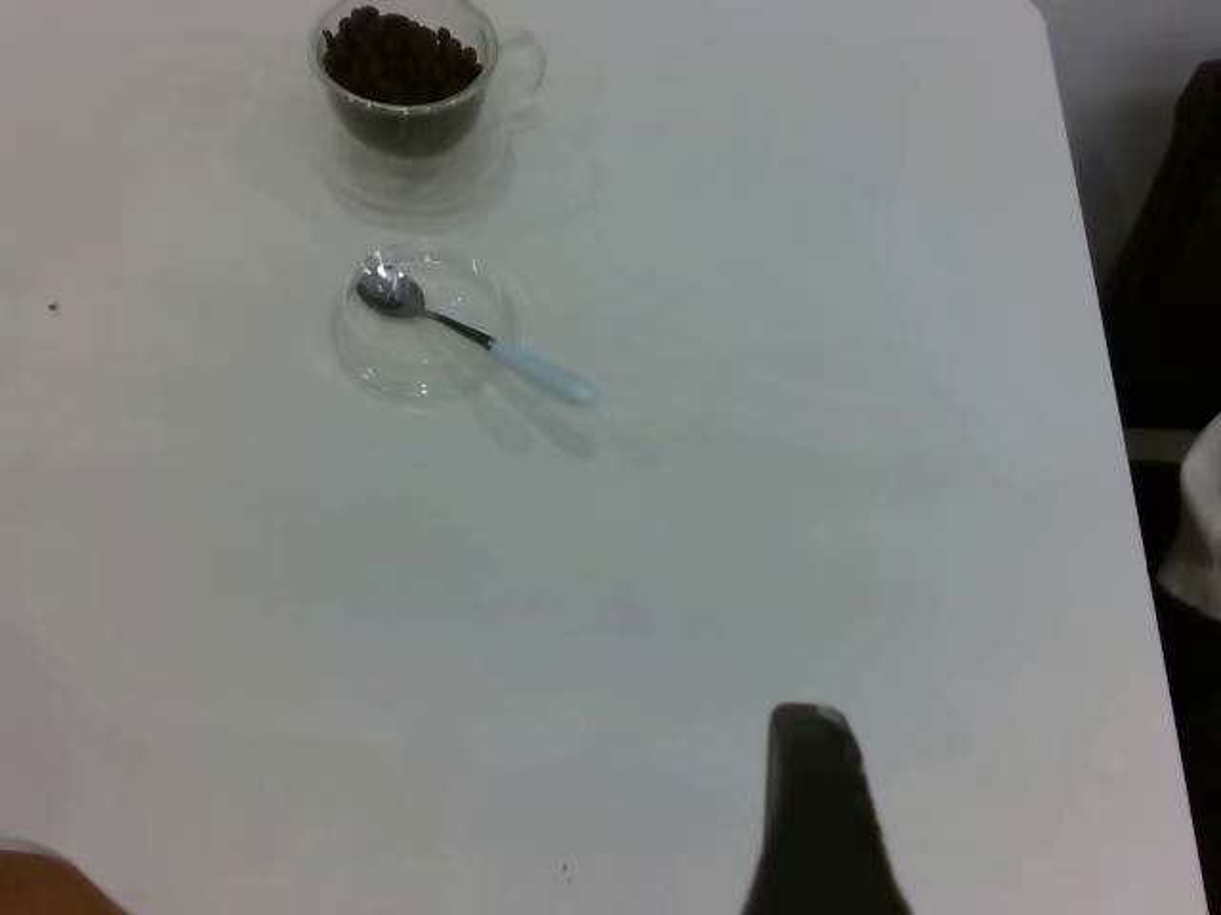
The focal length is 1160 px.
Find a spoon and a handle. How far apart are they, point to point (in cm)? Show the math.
Spoon: pixel (388, 290), depth ≈ 56.0 cm
Handle: pixel (531, 366), depth ≈ 55.1 cm
Offset in the image plane ≈ 7.9 cm
Depth offset = 56.0 − 55.1 = 0.9 cm
Total distance = √(offset in the image plane² + depth offset²) = √(7.9² + 0.9²) = 8.0 cm
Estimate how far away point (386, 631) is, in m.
0.482
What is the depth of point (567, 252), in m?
0.592
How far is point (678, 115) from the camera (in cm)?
64.8
